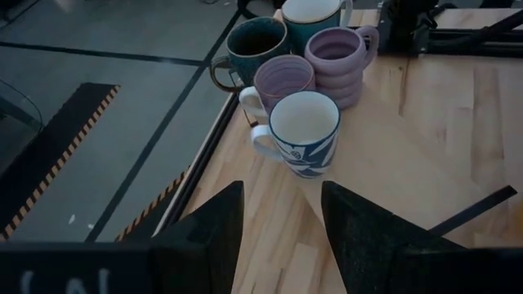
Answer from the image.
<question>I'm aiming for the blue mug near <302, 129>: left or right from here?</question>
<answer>right</answer>
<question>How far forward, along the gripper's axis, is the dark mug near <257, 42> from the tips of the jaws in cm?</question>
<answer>around 40.4 cm</answer>
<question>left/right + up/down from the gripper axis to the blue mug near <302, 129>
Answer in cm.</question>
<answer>right by 3.5 cm, then down by 2.8 cm</answer>
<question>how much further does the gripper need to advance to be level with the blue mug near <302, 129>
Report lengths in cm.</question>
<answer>around 20.3 cm</answer>
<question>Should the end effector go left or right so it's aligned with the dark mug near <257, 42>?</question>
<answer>left</answer>
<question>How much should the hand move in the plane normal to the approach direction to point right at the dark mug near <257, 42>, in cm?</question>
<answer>left by 2.3 cm, then up by 7.5 cm</answer>
